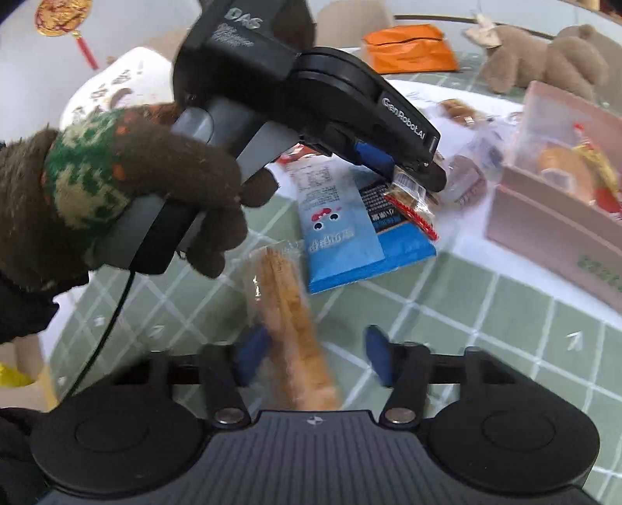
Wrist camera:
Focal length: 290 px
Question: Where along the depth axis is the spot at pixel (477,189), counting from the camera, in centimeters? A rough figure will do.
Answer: The spot at pixel (477,189) sits about 20 centimeters away.

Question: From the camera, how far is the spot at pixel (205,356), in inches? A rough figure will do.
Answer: 3 inches.

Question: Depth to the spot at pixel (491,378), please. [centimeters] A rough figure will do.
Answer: I'd estimate 7 centimeters.

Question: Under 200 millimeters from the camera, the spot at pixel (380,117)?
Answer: Yes.

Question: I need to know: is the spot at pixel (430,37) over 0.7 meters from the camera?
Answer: No.

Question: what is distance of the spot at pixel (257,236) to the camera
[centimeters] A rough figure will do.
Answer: It's about 26 centimeters away.

